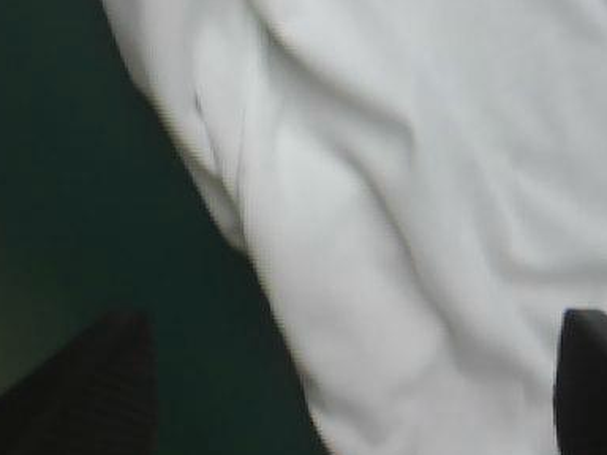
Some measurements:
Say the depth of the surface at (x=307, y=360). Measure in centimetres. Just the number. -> 27.3
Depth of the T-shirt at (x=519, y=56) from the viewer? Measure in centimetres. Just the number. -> 29.0
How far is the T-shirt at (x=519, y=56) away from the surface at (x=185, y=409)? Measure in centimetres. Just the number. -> 18.0
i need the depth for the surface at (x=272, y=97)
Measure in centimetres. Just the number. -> 26.6
